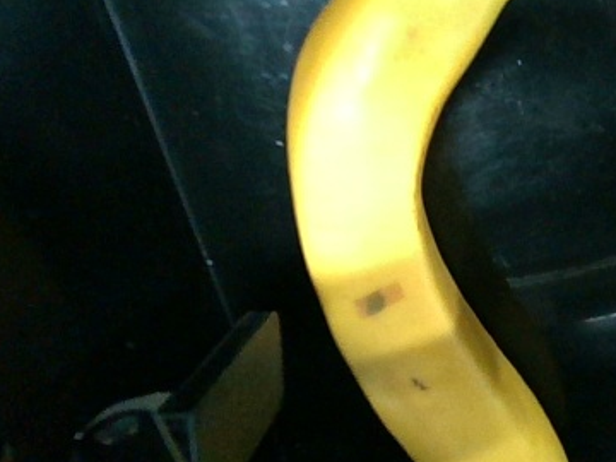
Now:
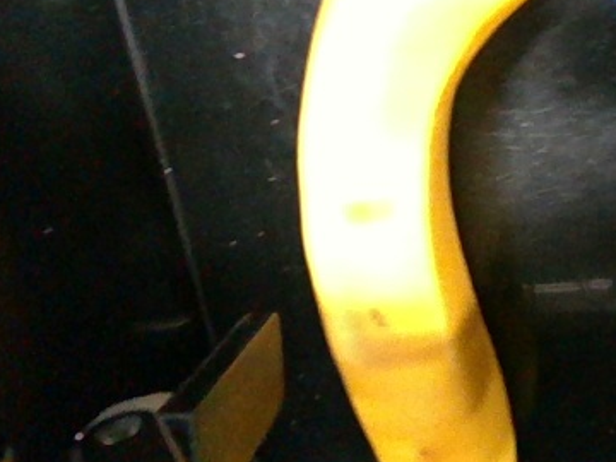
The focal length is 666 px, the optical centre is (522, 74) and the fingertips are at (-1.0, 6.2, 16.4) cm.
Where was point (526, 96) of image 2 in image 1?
[490, 120]
